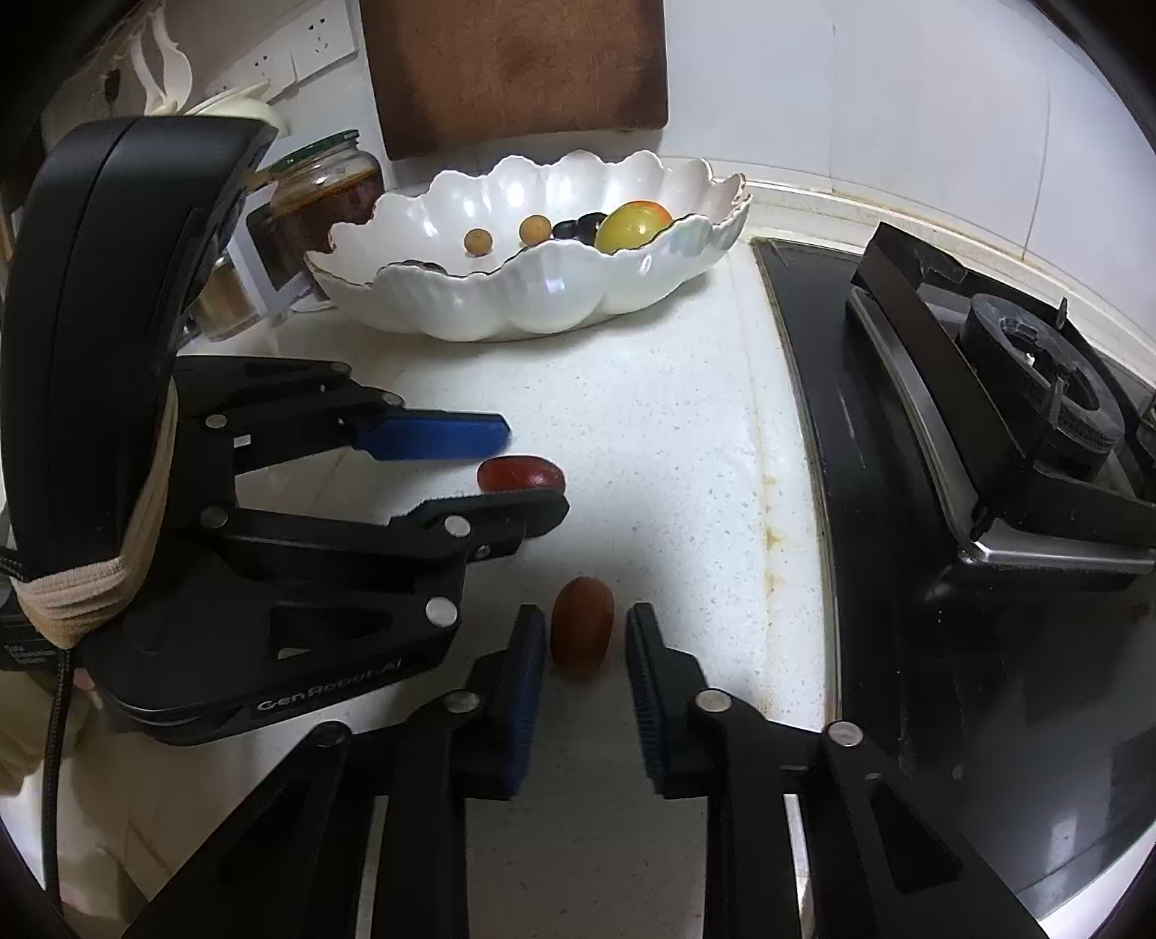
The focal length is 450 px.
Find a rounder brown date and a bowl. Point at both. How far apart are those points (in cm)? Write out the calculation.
Rounder brown date: at (584, 607), depth ~ 12.1 cm
Bowl: at (515, 291), depth ~ 16.6 cm
Gap in the image plane ~ 11.7 cm
Depth gap = 16.6 - 12.1 = 4.5 cm
Straight-line distance = sqrt(gap in the image plane**2 + depth gap**2) = sqrt(11.7**2 + 4.5**2) = 12.5 cm
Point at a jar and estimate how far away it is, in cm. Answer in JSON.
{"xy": [326, 180], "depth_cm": 23.7}
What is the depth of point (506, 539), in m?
0.13
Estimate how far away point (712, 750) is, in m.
0.07
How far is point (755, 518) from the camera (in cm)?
14.8
